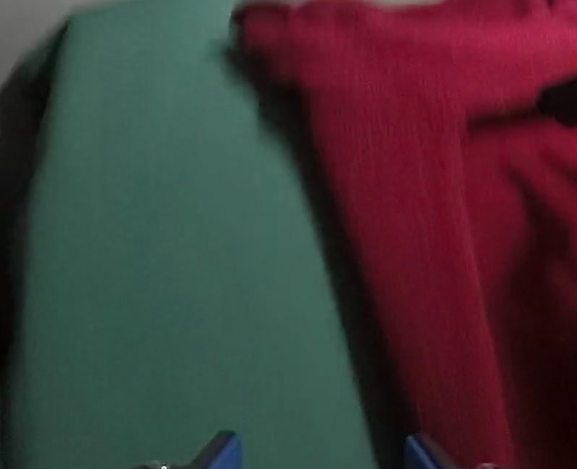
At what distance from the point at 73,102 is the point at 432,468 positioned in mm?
342

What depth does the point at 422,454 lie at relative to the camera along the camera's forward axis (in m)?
0.117

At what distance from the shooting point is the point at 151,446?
180 mm

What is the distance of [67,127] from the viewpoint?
0.334 meters

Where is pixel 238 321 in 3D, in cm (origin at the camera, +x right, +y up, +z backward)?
(-2.0, -3.4, -21.3)

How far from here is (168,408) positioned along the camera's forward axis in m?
0.190

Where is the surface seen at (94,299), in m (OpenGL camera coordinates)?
(-0.086, -0.027, -0.229)

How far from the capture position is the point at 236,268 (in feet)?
0.758

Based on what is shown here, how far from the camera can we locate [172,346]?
0.208 meters

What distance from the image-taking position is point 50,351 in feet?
0.700

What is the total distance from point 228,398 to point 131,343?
50mm

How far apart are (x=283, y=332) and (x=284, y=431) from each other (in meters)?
0.041

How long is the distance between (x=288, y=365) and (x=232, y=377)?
0.021m

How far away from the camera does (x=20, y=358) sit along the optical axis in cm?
21.5

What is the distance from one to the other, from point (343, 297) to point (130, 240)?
10.6 centimetres

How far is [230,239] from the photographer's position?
0.243 meters

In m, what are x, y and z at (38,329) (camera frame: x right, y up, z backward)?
(-0.113, -0.039, -0.222)
